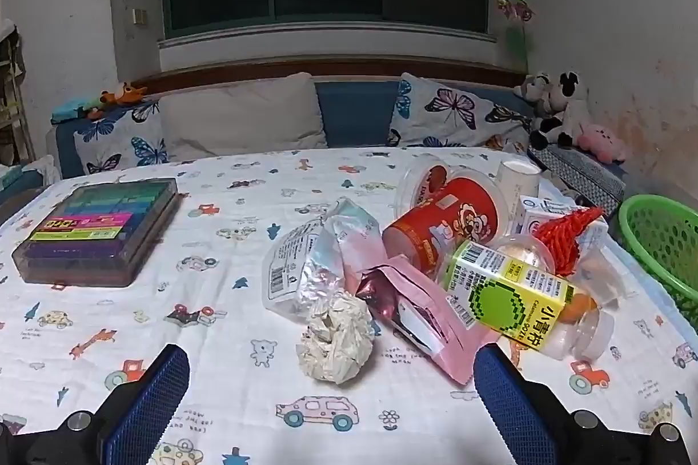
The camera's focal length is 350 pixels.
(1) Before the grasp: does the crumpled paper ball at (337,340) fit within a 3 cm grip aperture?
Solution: Nope.
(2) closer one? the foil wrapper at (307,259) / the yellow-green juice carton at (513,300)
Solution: The yellow-green juice carton.
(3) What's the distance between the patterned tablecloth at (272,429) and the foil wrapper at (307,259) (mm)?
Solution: 138 mm.
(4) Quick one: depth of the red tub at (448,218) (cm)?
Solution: 30.7 cm.
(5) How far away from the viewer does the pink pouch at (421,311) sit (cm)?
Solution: 24.1 cm.
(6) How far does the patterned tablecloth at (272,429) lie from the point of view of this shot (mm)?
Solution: 207 mm.
